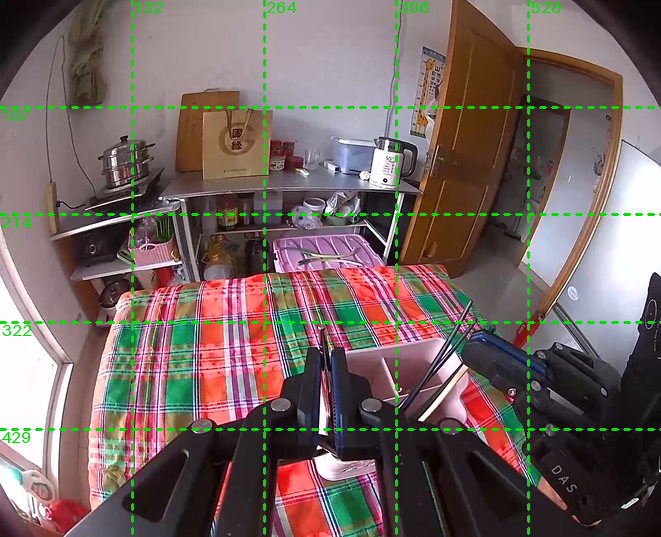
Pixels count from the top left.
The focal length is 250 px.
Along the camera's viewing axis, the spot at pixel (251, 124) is 0.906 m out.
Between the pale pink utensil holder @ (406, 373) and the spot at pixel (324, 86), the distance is 1.469 m.
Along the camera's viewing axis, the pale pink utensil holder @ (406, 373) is 0.271 m out.
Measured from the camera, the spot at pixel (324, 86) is 1.077 m away.
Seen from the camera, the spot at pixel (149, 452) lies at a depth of 0.215 m.
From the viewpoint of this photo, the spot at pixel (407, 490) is 0.044 m away.
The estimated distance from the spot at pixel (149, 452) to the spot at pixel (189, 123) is 1.381 m.
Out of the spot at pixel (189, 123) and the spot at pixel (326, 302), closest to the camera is the spot at pixel (326, 302).
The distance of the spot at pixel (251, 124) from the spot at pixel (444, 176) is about 1.015 m.
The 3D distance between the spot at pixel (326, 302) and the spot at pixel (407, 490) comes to 0.439 m.
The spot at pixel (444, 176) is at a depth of 1.186 m.
